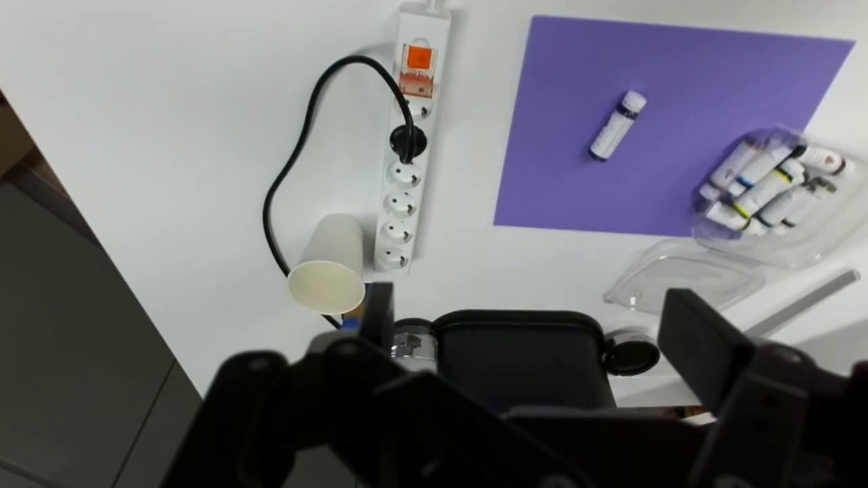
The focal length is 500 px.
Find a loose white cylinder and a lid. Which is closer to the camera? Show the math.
Loose white cylinder: at (616, 127), depth ~ 53.2 cm
Lid: at (692, 277), depth ~ 70.6 cm
Comparison: 53.2 < 70.6
Answer: loose white cylinder
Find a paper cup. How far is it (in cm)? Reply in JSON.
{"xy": [329, 264], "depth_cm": 56.3}
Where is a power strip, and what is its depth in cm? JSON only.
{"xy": [414, 169], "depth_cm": 56.9}
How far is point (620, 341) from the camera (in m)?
0.757
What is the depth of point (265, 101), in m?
0.540
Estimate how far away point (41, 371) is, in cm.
126.9
